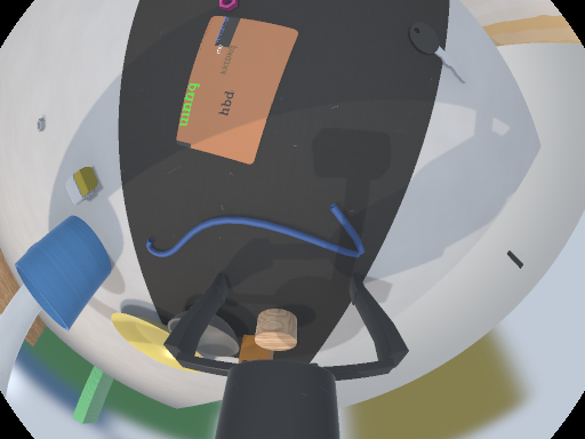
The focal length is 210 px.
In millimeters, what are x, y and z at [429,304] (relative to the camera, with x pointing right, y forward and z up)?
(1296, 1596, -808)

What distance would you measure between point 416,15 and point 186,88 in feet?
0.497

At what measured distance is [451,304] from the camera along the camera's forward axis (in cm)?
163.3

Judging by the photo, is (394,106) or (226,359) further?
(226,359)

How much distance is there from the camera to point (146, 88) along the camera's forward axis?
96 mm

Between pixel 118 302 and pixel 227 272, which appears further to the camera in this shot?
pixel 118 302

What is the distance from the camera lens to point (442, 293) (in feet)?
5.004

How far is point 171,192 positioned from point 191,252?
0.172 feet

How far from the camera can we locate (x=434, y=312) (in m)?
1.675

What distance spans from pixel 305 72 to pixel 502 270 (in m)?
2.723

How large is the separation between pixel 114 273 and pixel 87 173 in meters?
0.131

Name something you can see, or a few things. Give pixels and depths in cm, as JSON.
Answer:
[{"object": "cylinder", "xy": [277, 329], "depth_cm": 16.7}, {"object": "plate", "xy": [147, 337], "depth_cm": 24.7}, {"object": "bowl", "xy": [213, 337], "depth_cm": 21.1}, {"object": "card", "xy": [233, 86], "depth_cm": 9.9}, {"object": "nut", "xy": [229, 7], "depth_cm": 7.1}, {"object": "mug", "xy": [74, 270], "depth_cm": 11.9}]

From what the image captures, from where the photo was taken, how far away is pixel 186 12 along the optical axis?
0.072m

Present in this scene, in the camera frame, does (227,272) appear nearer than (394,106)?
No

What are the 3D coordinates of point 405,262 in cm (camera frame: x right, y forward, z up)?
(9.7, 16.1, -3.7)

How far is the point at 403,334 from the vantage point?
1.845m

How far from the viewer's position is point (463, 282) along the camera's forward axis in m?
1.476

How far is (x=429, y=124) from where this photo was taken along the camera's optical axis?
0.107 m
